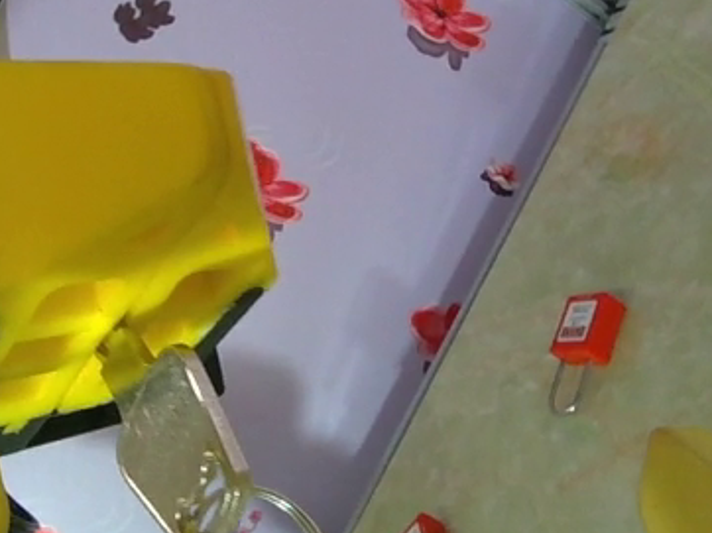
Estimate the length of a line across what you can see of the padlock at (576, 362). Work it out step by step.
Real size ≈ 8.6 cm
Edges: (559, 414), (600, 293)
Size in the image = √((600 − 559)² + (414 − 293)²) = 128 px
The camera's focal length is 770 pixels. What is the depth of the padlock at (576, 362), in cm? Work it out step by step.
Distance = focal length × real size / size in the image = 770 × 8.6 / 128 = 51.7 cm
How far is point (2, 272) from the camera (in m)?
0.083
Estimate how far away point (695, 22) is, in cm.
64.3
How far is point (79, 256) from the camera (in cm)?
8.4
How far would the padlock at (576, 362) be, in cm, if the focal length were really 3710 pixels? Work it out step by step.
Distance = focal length × real size / size in the image = 3710 × 8.6 / 128 = 249.3 cm
